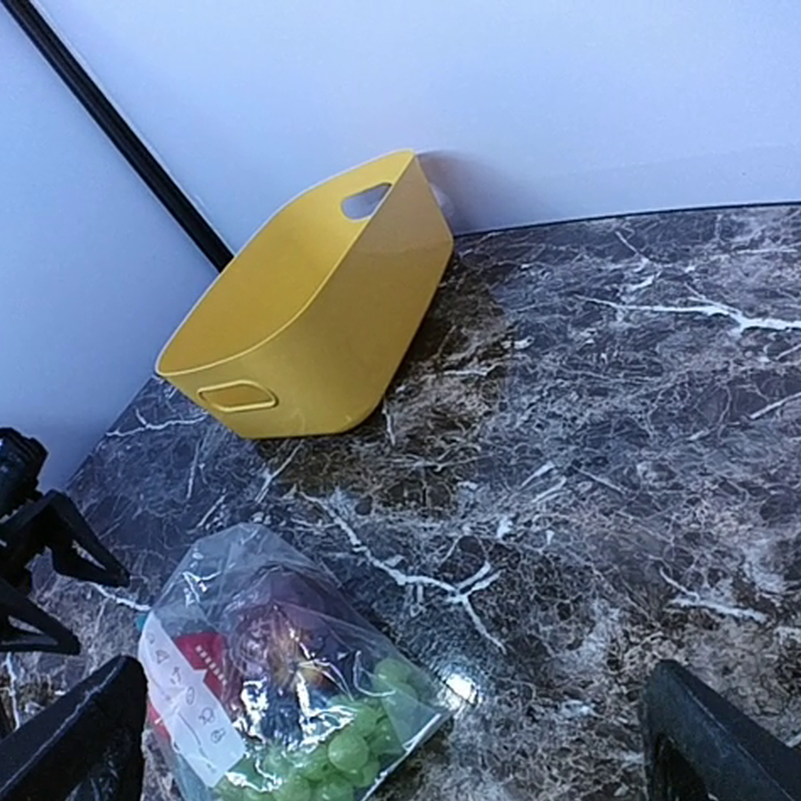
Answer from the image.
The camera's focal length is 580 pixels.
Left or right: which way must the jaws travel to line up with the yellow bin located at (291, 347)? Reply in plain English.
Pretty sure it's left.
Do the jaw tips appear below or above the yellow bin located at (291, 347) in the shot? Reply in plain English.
In the shot, the jaw tips are below the yellow bin located at (291, 347).
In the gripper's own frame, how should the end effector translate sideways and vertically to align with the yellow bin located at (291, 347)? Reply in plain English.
The gripper should go 7.4 centimeters to the left and 4.9 centimeters down.
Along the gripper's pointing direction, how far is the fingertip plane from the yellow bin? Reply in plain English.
Still 32.2 centimeters.
